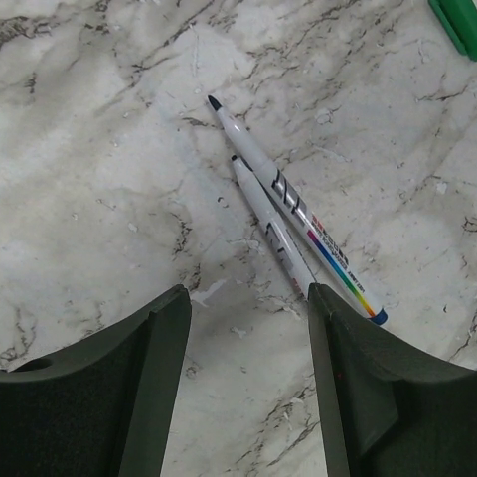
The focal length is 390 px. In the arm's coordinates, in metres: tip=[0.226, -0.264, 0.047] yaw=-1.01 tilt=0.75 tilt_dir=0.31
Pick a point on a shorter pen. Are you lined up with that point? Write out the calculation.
Shorter pen: pixel (270, 223)
Where the gripper would land if lowered vertically: (234, 272)
Offset right in the picture ≈ 0.016 m
Offset up in the picture ≈ 0.024 m
Picture right, in the arm's axes = (cos(yaw), sin(yaw)) = (cos(-1.01), sin(-1.01)) = (0.532, -0.847)
Picture up, in the arm's axes = (-sin(yaw), cos(yaw)) = (0.847, 0.532)
Move = offset right * picture right + offset up * picture up = 0.016 * (0.532, -0.847) + 0.024 * (0.847, 0.532) = (0.029, -0.001) m
New position = tip + move = (0.226, -0.264) + (0.029, -0.001) = (0.255, -0.265) m
Distance to move = sqrt(0.029^2 + (-0.001)^2) = 0.029 m
Lined up (within 0.02 m)? 0.029 >= 0.02, so no
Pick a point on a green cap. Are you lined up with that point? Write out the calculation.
Green cap: pixel (458, 15)
Where the gripper would land if lowered vertically: (234, 272)
Offset right in the picture ≈ 0.103 m
Offset up in the picture ≈ 0.117 m
Picture right, in the arm's axes = (cos(yaw), sin(yaw)) = (cos(-1.01), sin(-1.01)) = (0.532, -0.847)
Picture up, in the arm's axes = (-sin(yaw), cos(yaw)) = (0.847, 0.532)
Move = offset right * picture right + offset up * picture up = 0.103 * (0.532, -0.847) + 0.117 * (0.847, 0.532) = (0.154, -0.025) m
New position = tip + move = (0.226, -0.264) + (0.154, -0.025) = (0.380, -0.289) m
Distance to move = sqrt(0.154^2 + (-0.025)^2) = 0.156 m
Lined up (within 0.02 m)? 0.156 >= 0.02, so no
